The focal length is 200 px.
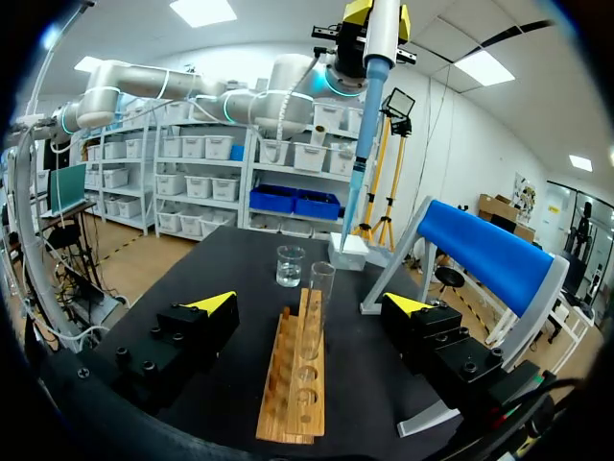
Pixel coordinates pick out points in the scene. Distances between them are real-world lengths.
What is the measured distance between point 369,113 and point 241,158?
1.92 meters

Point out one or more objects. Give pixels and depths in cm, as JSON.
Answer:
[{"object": "tube", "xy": [318, 286], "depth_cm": 16.5}]

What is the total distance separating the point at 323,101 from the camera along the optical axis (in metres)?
2.04

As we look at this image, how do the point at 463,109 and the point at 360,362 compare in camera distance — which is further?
the point at 463,109

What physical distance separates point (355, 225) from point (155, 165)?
2318mm

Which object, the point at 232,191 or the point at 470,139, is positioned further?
the point at 470,139

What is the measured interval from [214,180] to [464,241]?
208.1 cm

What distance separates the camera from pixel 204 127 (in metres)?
2.00

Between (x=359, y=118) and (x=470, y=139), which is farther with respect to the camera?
(x=470, y=139)

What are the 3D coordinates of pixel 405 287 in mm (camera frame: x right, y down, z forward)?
(270, 179, 518)

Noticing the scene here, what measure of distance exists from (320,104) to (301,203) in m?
0.95

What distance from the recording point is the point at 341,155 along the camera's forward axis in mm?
1734

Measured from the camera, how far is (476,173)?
7.478 ft

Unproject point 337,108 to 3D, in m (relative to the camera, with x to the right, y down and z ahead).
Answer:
(0.240, -1.082, 1.644)

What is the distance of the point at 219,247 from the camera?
0.59 metres

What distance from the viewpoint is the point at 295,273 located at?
46.2 cm

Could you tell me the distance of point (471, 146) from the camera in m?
2.16

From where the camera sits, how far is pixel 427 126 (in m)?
2.10
